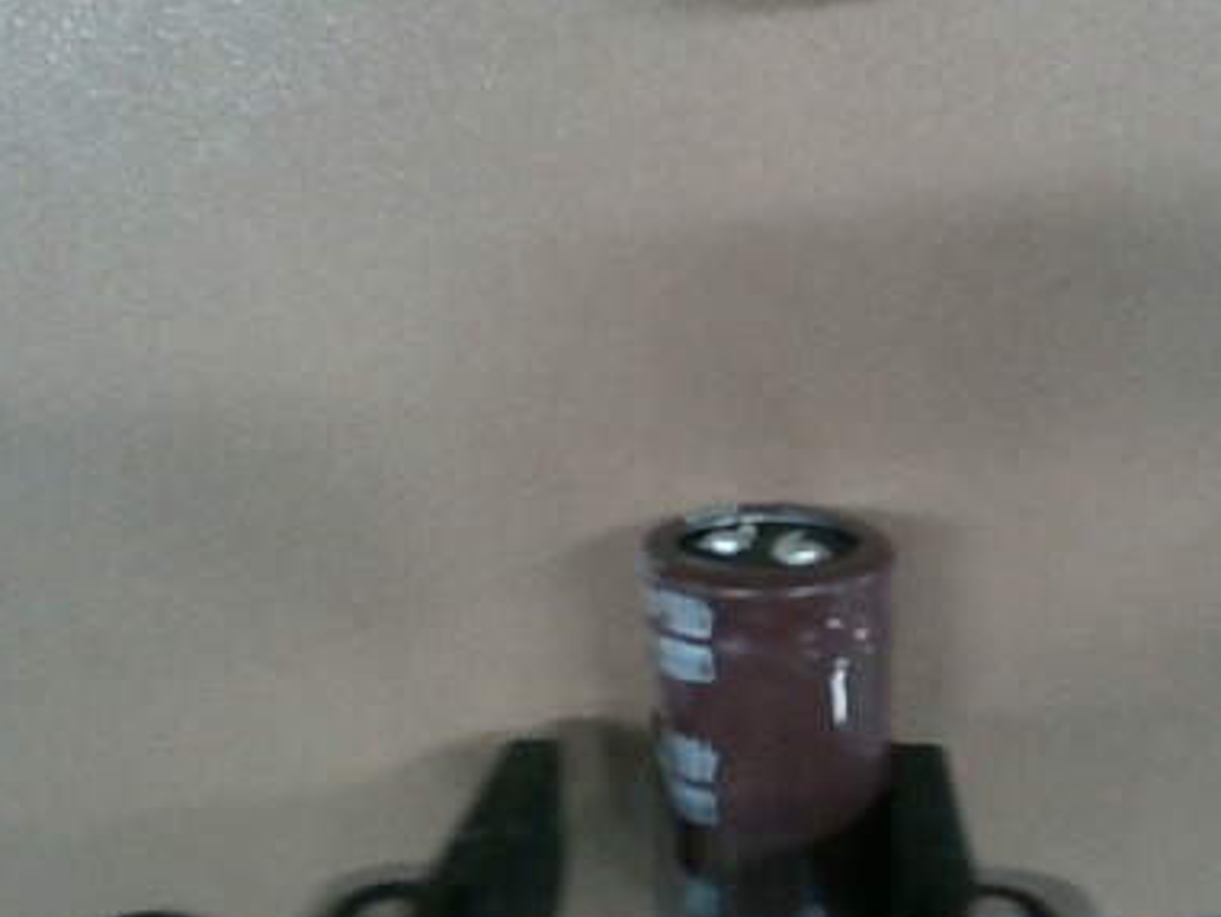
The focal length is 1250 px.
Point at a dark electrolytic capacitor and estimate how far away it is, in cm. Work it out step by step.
Pixel: (764, 594)
Edges: (661, 793), (886, 793)
Span in the image = 886 - 661 = 225 px
Actual span: about 2.5 cm
Distance = focal length * actual span / span in the image = 1250 * 2.5 / 225 = 13.9 cm
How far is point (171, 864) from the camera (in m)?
0.16
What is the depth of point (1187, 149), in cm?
15.2
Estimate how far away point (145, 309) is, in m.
0.15
